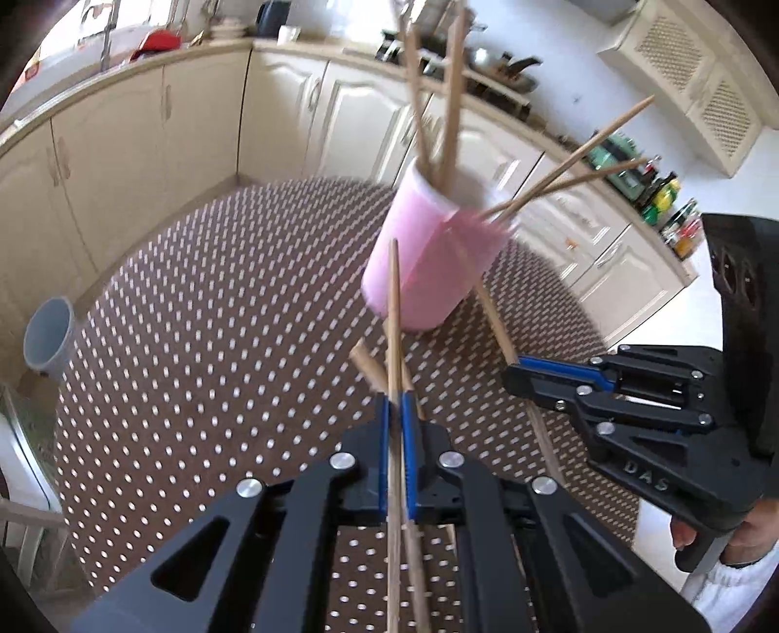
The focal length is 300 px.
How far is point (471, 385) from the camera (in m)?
0.213
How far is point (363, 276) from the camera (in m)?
0.234
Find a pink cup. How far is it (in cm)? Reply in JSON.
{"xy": [423, 220], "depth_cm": 14.8}
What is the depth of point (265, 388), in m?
0.164
